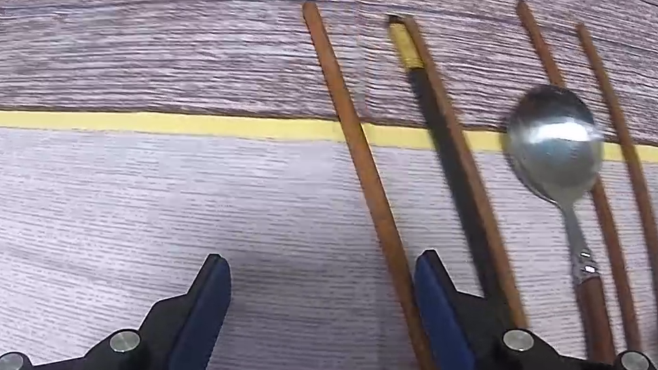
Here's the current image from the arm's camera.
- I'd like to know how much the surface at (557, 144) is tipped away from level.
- 28 degrees.
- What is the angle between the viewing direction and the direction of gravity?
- 32 degrees.
